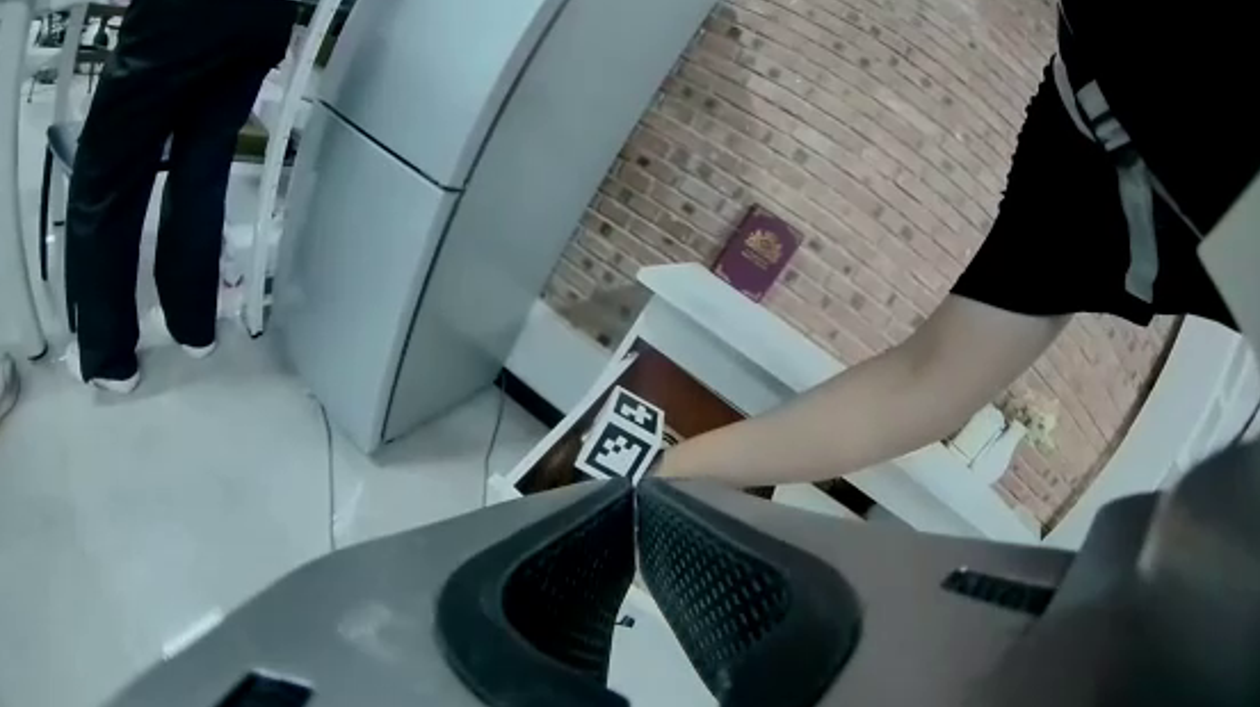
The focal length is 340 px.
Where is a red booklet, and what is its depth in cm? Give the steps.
Location: (756, 249)
Endpoints: (728, 234), (784, 270)
Size in pixels = √((784 - 728)² + (270 - 234)²) = 67 px
Real size ≈ 17.4 cm
Distance = focal length × real size / size in pixels = 340 × 17.4 / 67 = 88.3 cm
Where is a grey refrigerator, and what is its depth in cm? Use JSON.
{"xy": [462, 117], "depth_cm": 43.2}
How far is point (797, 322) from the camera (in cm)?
91.1
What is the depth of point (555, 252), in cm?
96.2
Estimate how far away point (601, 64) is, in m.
0.588
